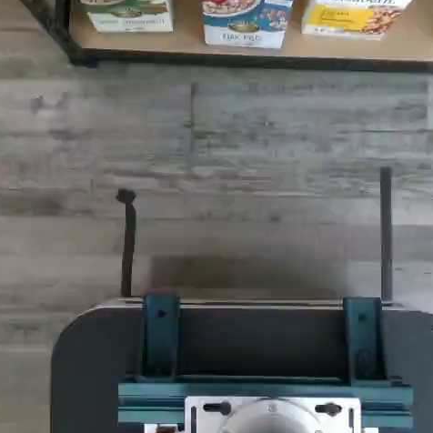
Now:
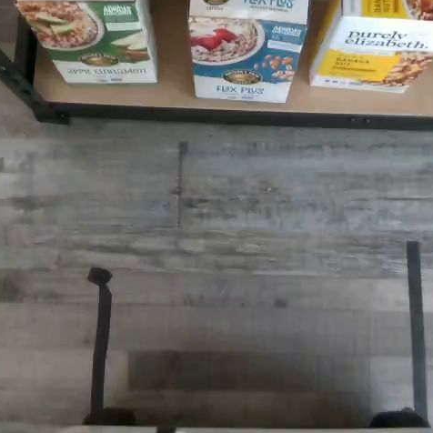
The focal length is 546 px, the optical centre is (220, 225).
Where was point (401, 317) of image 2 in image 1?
[373, 229]
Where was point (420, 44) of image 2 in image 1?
[388, 0]
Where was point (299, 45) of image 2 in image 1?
[290, 1]
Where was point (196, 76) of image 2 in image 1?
[206, 26]
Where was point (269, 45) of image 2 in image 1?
[266, 1]
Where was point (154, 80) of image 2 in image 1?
[170, 29]
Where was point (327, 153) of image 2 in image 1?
[315, 92]
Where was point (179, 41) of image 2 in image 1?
out of view
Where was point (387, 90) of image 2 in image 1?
[366, 37]
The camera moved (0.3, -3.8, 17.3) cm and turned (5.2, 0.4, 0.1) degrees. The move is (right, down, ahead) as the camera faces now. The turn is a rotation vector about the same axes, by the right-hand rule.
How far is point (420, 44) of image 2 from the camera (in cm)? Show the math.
Same point in image 1: (388, 0)
Lens distortion: small
With the camera's turn undone = (388, 0) rotated by (-5.2, -0.4, -0.1) degrees = (378, 56)
Parallax in x = 378 - 420 = -42 px
Pixels from centre = 378 - 220 = 158 px
Depth = (focal length · move right - pixels from centre · move ahead) / parallax = (546 · 0.3 - 158 · 17.3) / (-42) = (163.8 - 2733.4) / (-42) = -2569.6 / (-42) = 61.2 cm
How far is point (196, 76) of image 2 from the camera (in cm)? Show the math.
Same point in image 1: (206, 26)
Lens distortion: small
With the camera's turn undone = (206, 26) rotated by (-5.2, -0.4, -0.1) degrees = (202, 80)
Parallax in x = 202 - 196 = 6 px, too small to triangulate
Depth ≈ 69.1 cm
